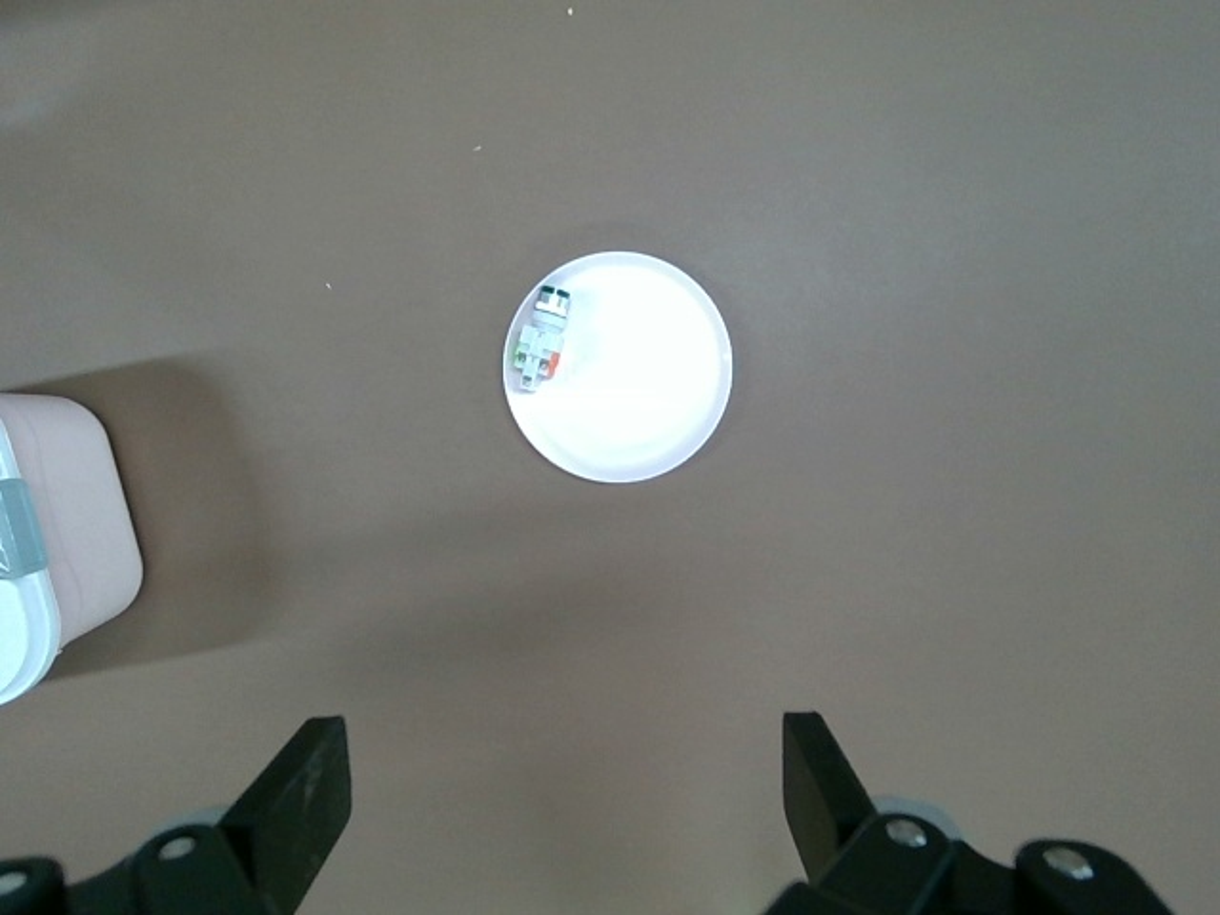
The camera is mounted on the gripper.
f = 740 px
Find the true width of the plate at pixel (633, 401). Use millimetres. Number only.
184
